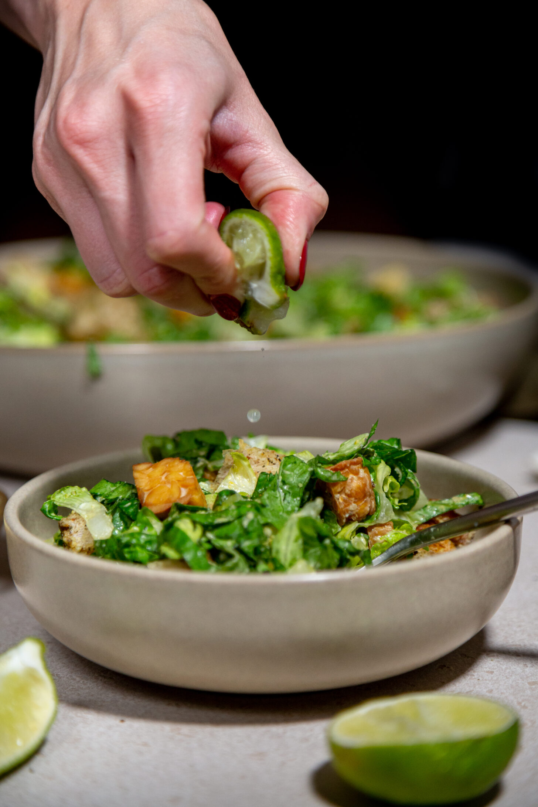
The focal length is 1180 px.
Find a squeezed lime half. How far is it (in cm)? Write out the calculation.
Location: (256, 267)
Edge pixels: (245, 209), (265, 332)
Span in pixels = √((265 − 245)² + (332 − 209)²) = 125 px
Real span ≈ 4.0 cm
Distance from the camera = focal length × real span / span in pixels = 1180 × 4.0 / 125 = 37.8 cm
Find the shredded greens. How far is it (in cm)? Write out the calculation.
Location: (257, 507)
Edge pixels: (44, 514), (480, 498)
Span in pixels = √((480 − 44)² + (514 − 498)²) = 436 px
Real span ≈ 14.9 cm
Distance from the camera = focal length × real span / span in pixels = 1180 × 14.9 / 436 = 40.3 cm
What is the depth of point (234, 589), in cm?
33.5
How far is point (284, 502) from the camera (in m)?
0.40
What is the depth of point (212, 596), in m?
0.34
